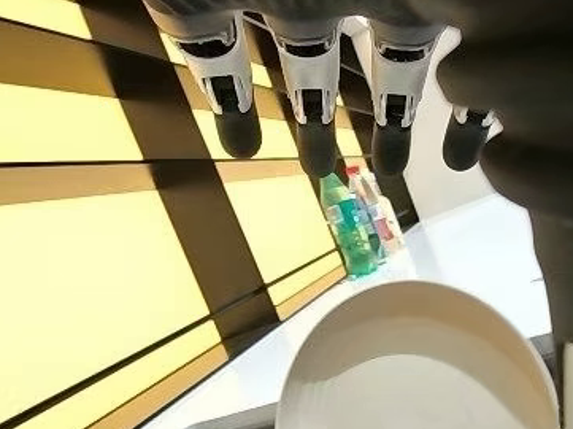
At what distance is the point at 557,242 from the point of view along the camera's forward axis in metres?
0.06

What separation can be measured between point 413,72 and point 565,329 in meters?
0.12

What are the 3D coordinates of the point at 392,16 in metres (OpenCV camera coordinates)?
(0.021, -0.039, 0.102)

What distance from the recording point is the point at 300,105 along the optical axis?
192mm

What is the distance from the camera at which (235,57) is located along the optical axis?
161 millimetres

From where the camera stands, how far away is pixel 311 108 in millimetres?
191

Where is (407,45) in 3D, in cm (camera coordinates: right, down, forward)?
(3.6, -5.0, 15.2)

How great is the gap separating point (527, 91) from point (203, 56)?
116 mm

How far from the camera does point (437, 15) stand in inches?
2.60

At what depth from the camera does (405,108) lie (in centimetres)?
18.4

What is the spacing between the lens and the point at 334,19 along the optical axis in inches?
4.06

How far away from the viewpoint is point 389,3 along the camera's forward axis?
3.71 inches

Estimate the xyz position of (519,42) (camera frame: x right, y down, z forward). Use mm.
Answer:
(27, -20, 58)

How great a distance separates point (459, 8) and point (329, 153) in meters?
0.14

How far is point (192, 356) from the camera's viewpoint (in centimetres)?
81.8
